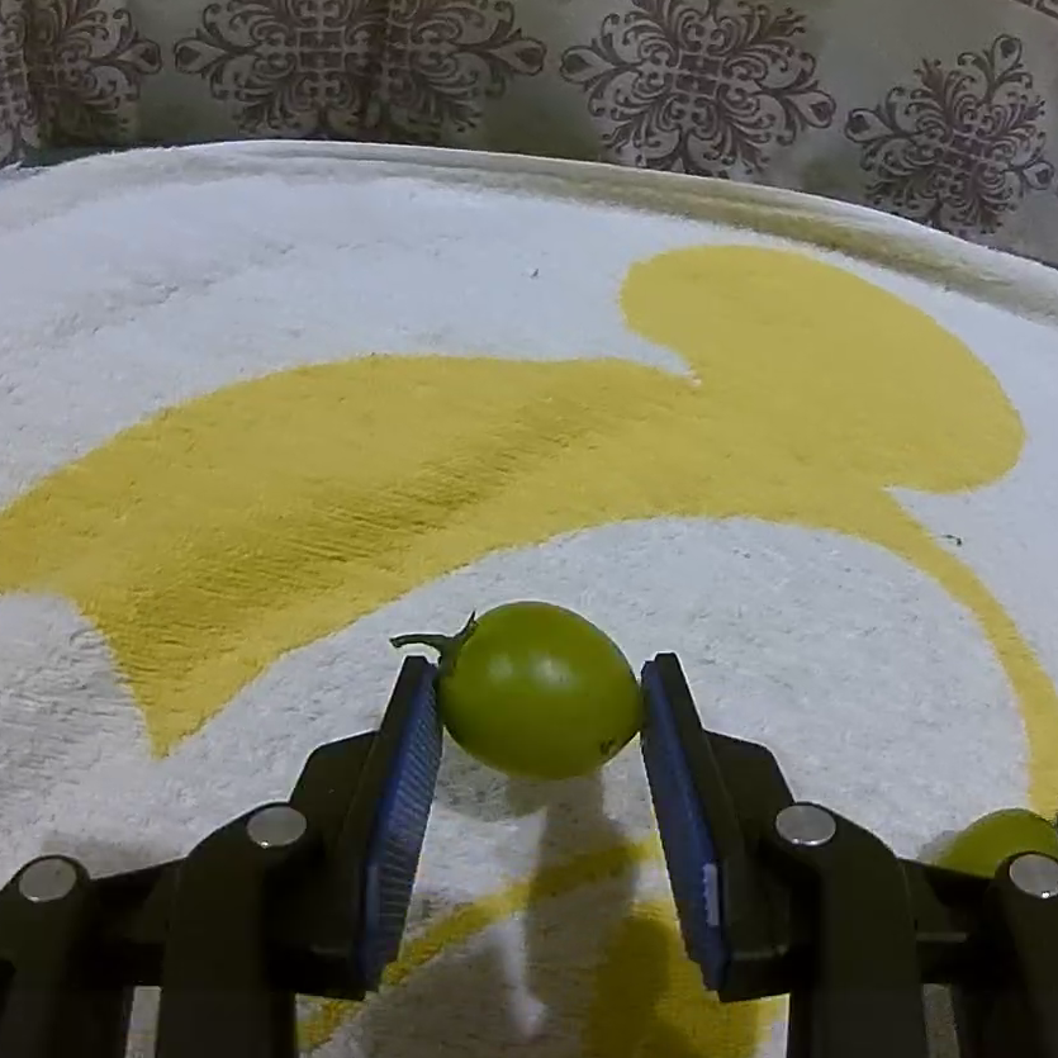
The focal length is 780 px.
I want to know how far the towel is from the camera. No need to be exact. 16 centimetres.
How wide should I open the fingers to get around the green tomato near (537, 692)? No need to be exact. 3 centimetres.
Looking at this photo, what's the depth of the green tomato near (537, 692)? No need to be exact. 11 centimetres.
